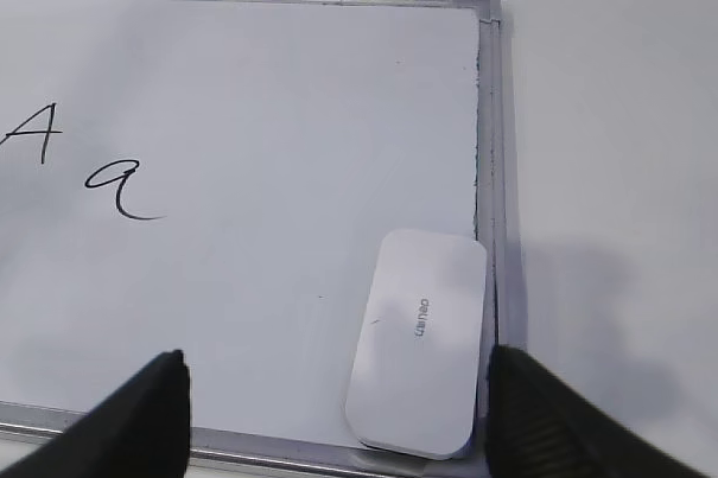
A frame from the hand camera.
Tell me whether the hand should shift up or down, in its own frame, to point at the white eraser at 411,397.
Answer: down
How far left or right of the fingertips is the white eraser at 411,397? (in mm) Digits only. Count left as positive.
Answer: -40
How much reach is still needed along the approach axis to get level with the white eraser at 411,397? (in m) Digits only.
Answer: 0.135
